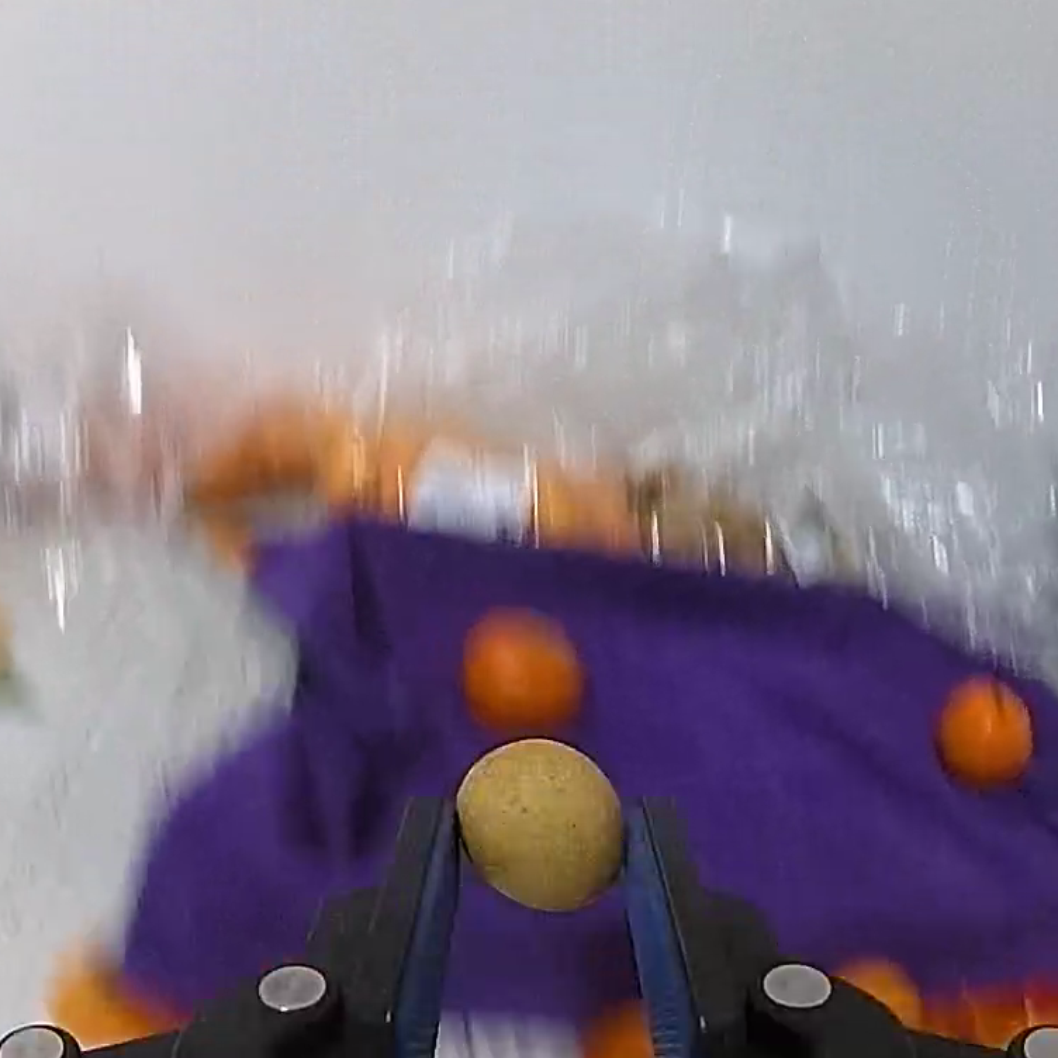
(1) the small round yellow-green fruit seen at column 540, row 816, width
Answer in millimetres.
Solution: Somewhere near 22 millimetres.
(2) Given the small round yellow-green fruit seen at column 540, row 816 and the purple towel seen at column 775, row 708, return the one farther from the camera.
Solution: The purple towel is deeper.
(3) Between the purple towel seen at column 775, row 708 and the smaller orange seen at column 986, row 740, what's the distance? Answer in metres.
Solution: Looks like 0.093 metres.
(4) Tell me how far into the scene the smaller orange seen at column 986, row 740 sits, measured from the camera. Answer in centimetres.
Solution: Roughly 32.2 centimetres.
